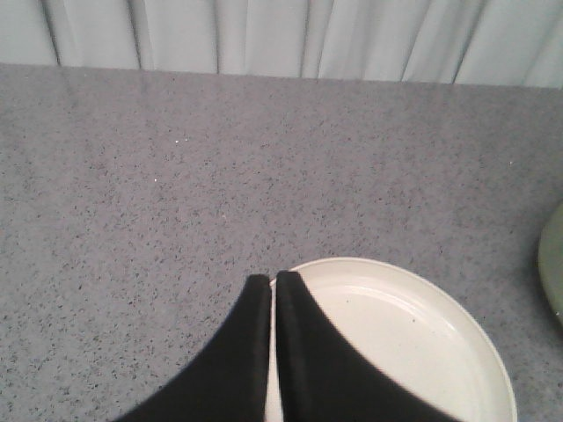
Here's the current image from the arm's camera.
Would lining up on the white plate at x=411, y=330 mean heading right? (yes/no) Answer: yes
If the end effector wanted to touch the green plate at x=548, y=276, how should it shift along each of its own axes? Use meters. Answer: In the gripper's own frame, the offset from the fingertips to the green plate at x=548, y=276 is 0.230m to the right, 0.125m down and 0.205m forward.
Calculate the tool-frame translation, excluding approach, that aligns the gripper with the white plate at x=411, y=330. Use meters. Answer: Move the gripper 0.114m to the right and 0.161m down.
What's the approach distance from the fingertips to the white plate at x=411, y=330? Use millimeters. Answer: 184mm from the fingertips.
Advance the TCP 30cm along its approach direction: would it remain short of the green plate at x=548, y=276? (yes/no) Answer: no
